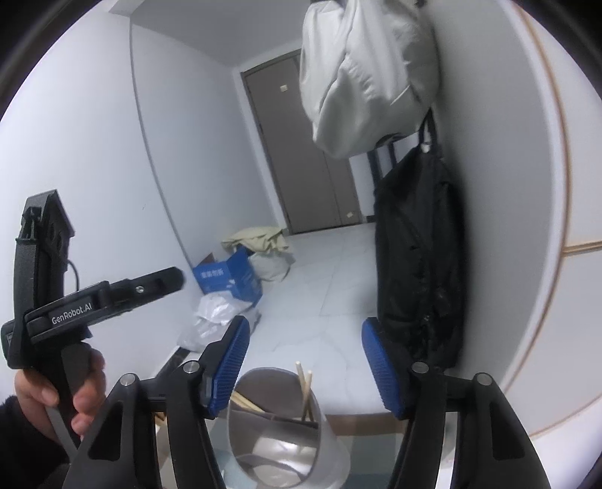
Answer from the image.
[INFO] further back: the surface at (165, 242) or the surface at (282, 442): The surface at (165, 242)
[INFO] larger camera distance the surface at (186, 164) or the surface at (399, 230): The surface at (186, 164)
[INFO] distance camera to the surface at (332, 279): 138.2 cm
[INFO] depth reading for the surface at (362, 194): 200.5 cm
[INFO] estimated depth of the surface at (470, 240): 26.7 cm
